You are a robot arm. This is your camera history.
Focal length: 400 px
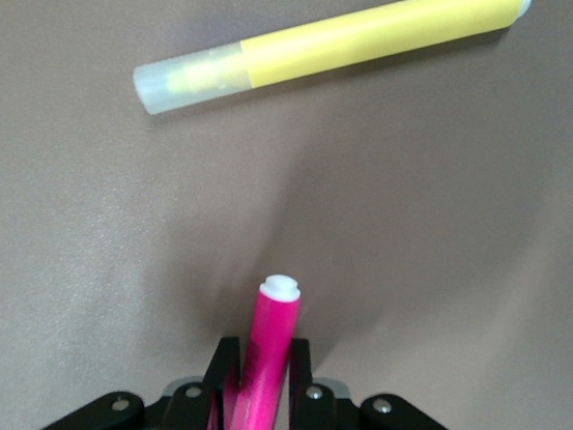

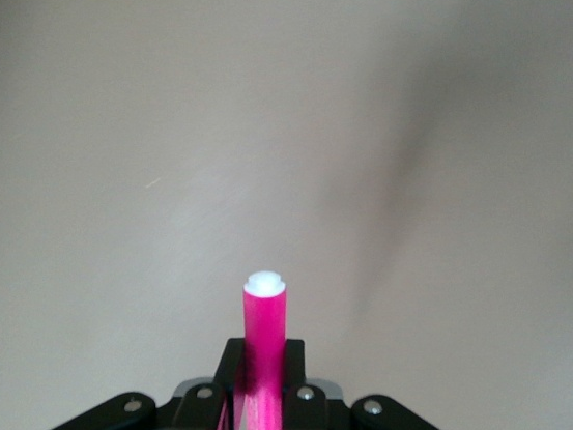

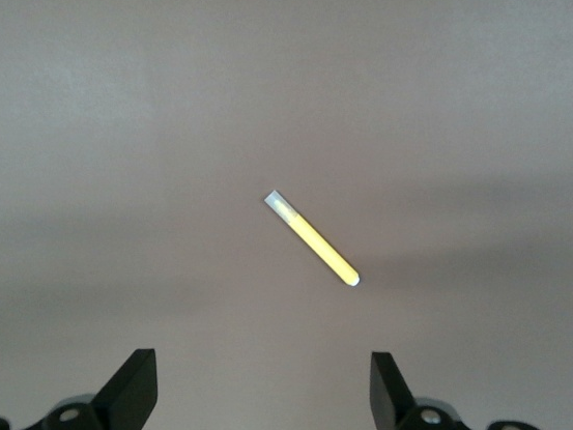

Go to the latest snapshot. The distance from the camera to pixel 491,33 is 374 mm.
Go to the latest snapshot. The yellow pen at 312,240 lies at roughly 416 mm from the camera.
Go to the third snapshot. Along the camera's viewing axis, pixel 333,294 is 439 mm out.
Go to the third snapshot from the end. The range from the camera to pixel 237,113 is 141 mm.
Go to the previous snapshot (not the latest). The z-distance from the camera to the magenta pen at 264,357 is 143 mm.
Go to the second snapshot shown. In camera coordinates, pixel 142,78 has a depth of 357 mm.
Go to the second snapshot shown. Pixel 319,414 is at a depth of 107 mm.
